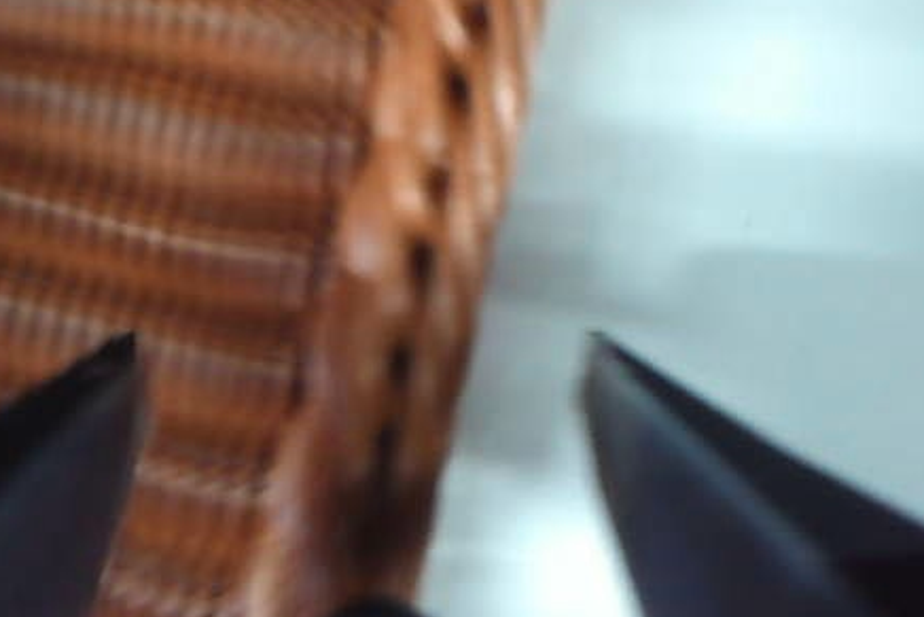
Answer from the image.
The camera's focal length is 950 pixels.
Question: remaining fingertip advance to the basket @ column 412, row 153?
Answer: Approx. 14 mm

